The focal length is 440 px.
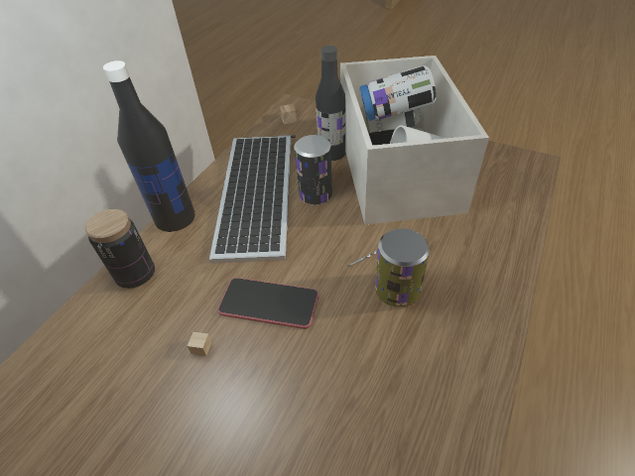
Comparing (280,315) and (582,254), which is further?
(582,254)

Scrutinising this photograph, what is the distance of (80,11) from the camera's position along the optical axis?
0.938 meters

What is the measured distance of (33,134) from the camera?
0.928 meters

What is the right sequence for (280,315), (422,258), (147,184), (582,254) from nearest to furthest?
(422,258), (280,315), (147,184), (582,254)

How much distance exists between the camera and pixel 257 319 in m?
0.684

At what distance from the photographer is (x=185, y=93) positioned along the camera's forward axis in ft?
4.208

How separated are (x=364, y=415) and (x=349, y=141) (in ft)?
1.746

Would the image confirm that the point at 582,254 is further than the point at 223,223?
Yes

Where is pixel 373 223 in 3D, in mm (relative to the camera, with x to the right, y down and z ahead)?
(105, -27, 821)

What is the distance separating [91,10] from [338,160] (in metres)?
0.611

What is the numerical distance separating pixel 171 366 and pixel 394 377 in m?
0.320

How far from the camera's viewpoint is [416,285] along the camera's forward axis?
65.4 centimetres

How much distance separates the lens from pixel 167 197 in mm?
776

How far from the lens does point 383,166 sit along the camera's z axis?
2.375ft

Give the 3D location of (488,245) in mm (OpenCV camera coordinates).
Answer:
(304, 13, 771)

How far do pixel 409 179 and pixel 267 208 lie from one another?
0.270 m

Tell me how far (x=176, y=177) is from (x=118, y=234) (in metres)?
0.154

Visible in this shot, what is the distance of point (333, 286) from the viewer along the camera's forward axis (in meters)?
0.728

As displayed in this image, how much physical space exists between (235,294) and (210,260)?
89mm

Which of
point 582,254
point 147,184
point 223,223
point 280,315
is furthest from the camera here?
point 582,254

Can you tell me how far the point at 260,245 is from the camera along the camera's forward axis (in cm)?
77.5

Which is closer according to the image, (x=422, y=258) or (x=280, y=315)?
(x=422, y=258)

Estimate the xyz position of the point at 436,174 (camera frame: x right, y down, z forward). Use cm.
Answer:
(20.4, -11.0, 74.8)
